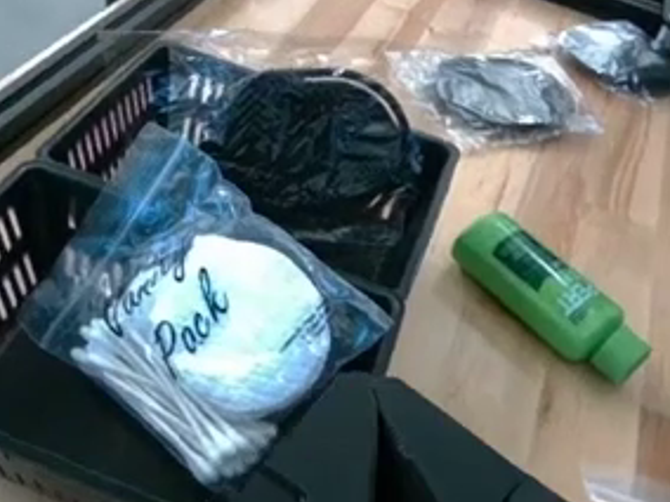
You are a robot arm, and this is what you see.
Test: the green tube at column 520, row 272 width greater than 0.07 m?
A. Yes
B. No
B
